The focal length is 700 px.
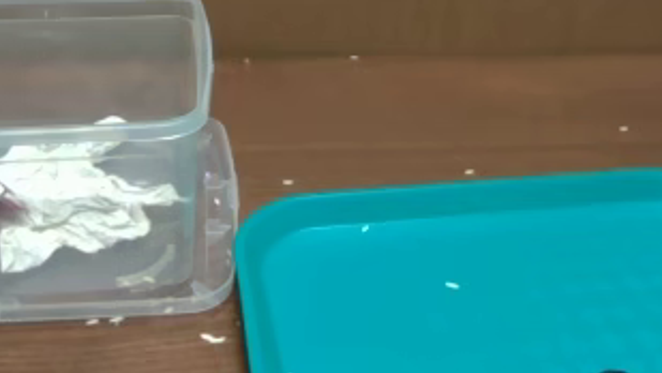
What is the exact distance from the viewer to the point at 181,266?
0.35m

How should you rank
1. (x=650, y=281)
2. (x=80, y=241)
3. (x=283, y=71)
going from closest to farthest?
(x=80, y=241)
(x=650, y=281)
(x=283, y=71)

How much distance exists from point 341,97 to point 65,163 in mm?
293

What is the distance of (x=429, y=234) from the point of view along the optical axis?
406mm

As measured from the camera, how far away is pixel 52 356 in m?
0.31

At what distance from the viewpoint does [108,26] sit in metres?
0.43

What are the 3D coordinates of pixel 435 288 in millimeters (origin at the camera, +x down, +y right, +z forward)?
(52, 52, 370)

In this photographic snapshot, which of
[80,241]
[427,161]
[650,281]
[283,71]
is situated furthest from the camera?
[283,71]

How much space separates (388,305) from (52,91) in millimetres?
268

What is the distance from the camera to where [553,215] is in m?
0.43

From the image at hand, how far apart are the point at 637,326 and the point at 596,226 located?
0.08m

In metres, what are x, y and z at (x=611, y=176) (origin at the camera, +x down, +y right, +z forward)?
(-0.007, 0.167, 0.440)

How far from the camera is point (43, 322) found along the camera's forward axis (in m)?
0.33

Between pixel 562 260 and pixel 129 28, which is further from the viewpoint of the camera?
pixel 129 28

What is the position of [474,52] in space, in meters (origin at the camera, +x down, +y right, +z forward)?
(-0.121, 0.127, 0.641)

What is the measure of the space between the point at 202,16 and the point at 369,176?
0.15m

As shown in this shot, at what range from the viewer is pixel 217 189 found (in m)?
0.42

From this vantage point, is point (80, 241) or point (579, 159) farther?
point (579, 159)

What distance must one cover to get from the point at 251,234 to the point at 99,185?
0.312 ft

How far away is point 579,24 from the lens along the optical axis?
25.24 inches

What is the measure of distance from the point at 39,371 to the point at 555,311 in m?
0.25

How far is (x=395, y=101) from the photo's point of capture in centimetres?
55.1

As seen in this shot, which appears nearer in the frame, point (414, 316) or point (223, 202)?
point (414, 316)
